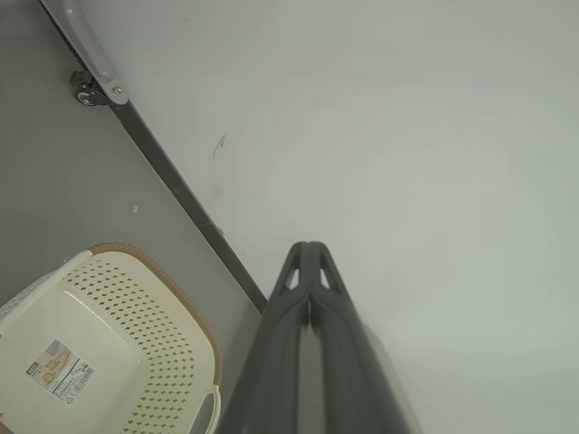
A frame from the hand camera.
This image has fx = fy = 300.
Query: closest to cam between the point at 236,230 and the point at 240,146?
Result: point at 240,146
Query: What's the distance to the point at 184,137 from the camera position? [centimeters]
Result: 57.6
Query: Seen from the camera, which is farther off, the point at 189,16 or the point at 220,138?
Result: point at 220,138
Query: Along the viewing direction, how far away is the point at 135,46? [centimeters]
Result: 49.3
